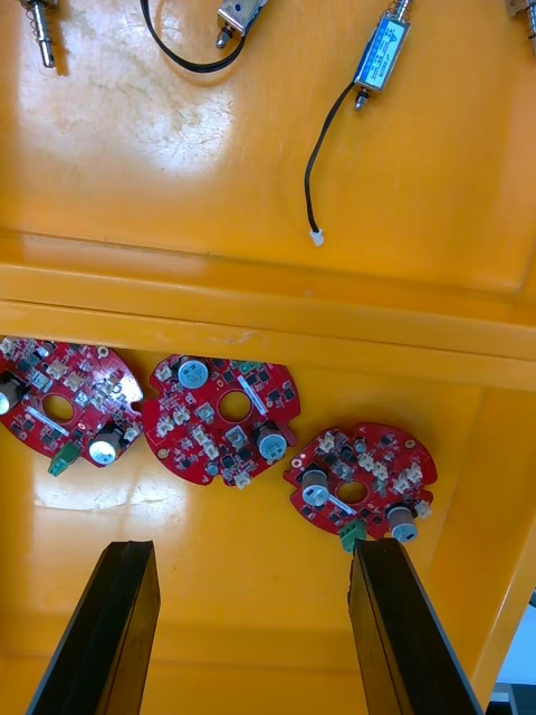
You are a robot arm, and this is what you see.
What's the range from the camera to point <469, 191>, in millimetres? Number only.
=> 231
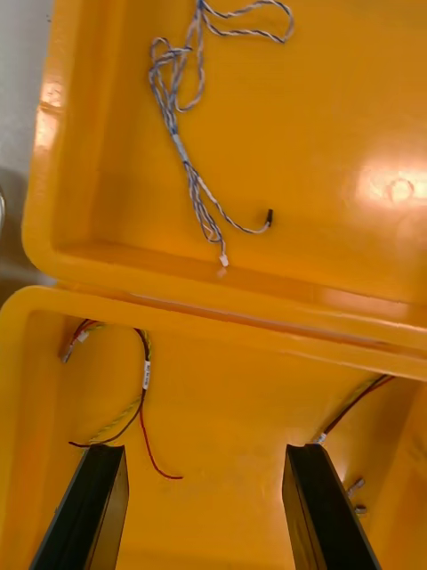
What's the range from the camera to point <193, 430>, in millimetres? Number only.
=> 299
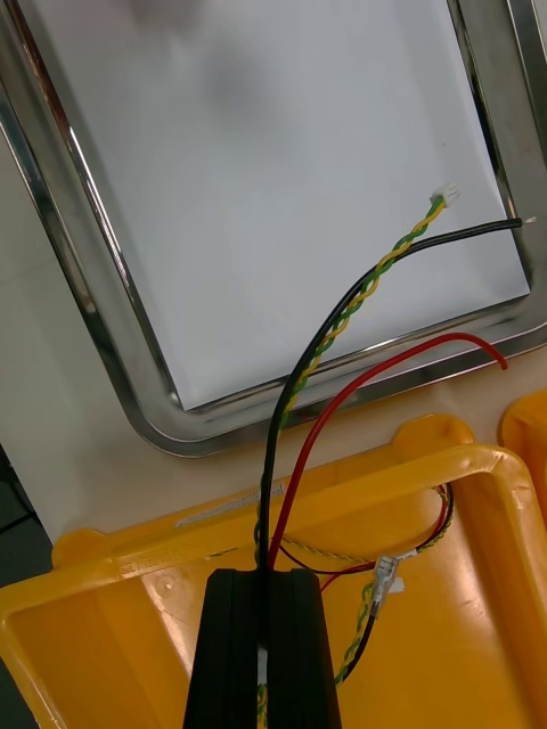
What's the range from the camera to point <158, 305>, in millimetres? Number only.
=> 271
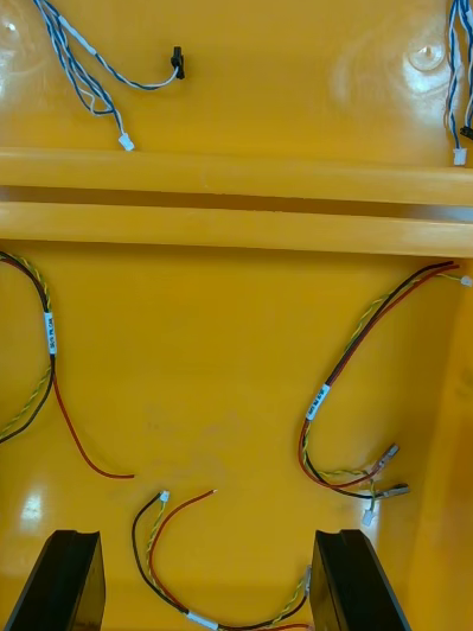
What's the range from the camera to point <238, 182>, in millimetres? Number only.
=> 187
